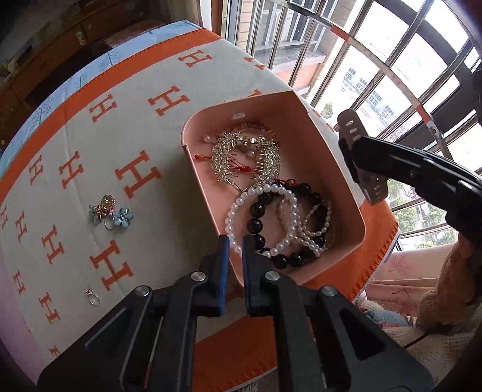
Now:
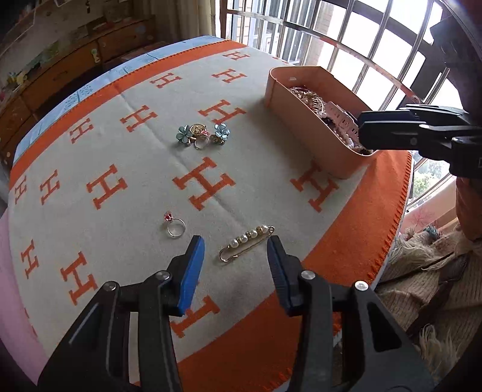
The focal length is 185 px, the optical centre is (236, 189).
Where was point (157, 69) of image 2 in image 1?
[103, 85]
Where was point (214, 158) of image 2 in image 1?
[119, 242]
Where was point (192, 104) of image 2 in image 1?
[113, 157]
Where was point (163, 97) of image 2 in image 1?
[92, 141]
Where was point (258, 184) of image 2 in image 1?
[152, 280]
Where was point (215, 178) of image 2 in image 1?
[118, 265]
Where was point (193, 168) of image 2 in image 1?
[103, 250]
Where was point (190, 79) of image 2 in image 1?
[124, 107]
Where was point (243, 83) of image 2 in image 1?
[178, 116]
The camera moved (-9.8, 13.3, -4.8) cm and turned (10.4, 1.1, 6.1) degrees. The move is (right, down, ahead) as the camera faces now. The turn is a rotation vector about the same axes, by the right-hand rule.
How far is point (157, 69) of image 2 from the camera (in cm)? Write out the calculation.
Match in image 1: (103, 85)
Lens distortion: too large to triangulate
Estimated depth: about 30.3 cm
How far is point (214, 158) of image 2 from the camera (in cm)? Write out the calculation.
Match in image 1: (119, 242)
Lens distortion: too large to triangulate
Estimated depth: about 19.7 cm
